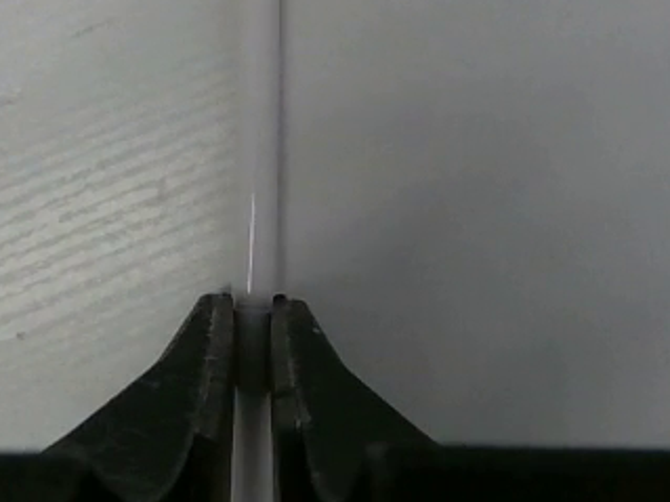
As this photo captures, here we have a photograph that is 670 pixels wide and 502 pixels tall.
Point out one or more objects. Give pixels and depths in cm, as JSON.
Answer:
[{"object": "slim white stick", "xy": [257, 80], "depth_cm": 14.7}]

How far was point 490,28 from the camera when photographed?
151 millimetres

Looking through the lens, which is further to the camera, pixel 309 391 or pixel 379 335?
pixel 379 335

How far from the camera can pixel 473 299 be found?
15.3cm

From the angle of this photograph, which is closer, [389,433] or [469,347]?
[389,433]

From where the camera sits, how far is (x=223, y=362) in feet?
0.387

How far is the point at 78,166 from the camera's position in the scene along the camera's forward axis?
14.7 centimetres

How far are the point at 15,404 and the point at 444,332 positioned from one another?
0.260 ft

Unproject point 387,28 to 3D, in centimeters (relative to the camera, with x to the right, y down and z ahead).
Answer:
(0.9, -4.0, 15.0)

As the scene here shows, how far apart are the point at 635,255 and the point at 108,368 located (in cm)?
9.8

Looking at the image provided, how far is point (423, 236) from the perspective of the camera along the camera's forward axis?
152mm

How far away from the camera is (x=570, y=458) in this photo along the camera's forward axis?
0.036 meters

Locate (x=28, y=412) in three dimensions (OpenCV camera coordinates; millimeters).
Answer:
(-56, 30, 149)

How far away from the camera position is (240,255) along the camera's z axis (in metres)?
0.149

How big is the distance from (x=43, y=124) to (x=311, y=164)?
0.163 ft

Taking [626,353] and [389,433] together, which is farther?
[626,353]

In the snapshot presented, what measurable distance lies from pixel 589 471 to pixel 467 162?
0.120 m

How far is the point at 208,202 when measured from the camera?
149mm
